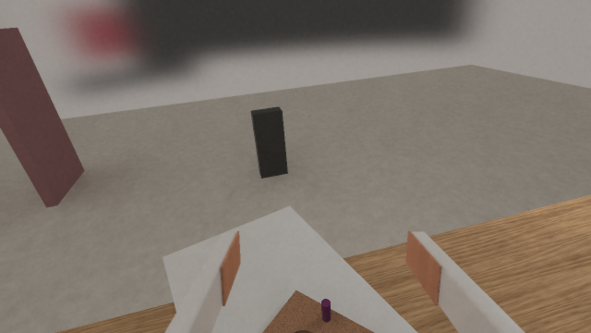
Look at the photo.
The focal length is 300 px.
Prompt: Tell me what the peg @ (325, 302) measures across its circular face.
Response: 1.2 centimeters

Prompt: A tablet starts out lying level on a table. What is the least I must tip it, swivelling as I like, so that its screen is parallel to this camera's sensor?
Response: 61°

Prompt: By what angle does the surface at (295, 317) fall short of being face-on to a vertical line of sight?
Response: 0°

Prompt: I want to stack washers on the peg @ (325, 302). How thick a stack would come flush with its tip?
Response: 3.2 centimeters

